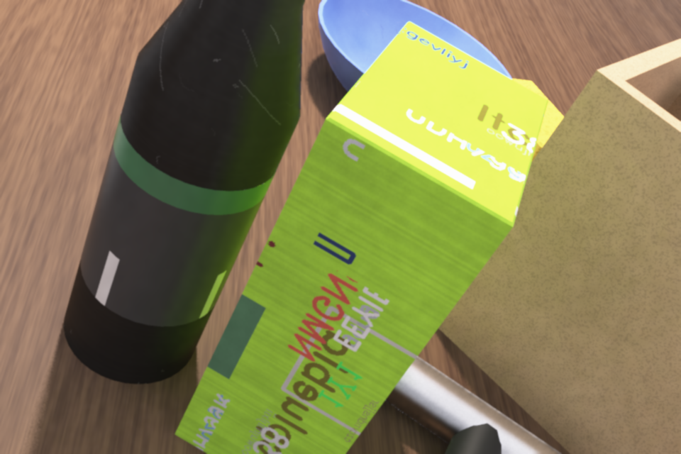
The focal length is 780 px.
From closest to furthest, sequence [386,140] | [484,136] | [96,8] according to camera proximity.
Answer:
[386,140] → [484,136] → [96,8]

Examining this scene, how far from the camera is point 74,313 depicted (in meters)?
0.330

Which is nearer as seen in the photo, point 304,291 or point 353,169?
point 353,169

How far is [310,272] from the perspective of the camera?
25.9 centimetres

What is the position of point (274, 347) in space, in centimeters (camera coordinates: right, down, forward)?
(-2.4, 4.4, 28.2)

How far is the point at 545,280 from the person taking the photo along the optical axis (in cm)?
39.3

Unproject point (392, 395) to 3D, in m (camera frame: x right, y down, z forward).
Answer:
(0.025, 0.081, 0.375)

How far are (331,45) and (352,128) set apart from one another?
33.5 cm

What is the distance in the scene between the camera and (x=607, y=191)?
1.181 ft

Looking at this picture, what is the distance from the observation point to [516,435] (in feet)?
1.214

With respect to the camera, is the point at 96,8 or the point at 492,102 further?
the point at 96,8

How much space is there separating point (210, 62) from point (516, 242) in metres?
0.208

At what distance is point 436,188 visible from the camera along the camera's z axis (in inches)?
8.95

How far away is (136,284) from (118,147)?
55 millimetres

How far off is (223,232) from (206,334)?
10.1cm

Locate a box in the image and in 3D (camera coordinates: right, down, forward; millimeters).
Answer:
(369, 250), at (9, 7, 247)

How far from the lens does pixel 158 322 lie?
313 mm

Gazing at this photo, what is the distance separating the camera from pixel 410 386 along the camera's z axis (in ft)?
1.221
